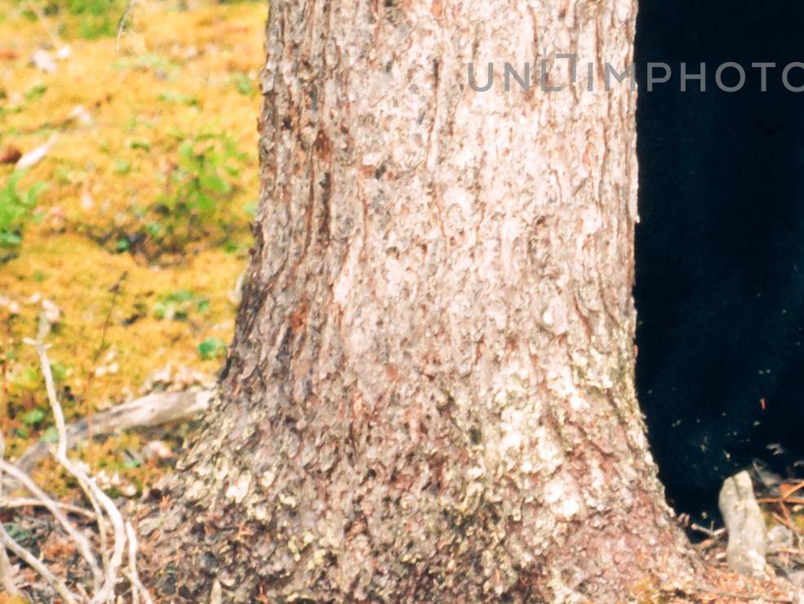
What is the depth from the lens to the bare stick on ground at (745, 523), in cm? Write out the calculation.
Edge pixels: (738, 472), (752, 576)
Physical size across the line of sight ≈ 25.0 cm
Size in the image = √((752 − 738)² + (576 − 472)²) = 105 px
Focal length ≈ 2760 px
Depth = focal length × physical size / size in the image = 2760 × 25.0 / 105 = 657.1 cm
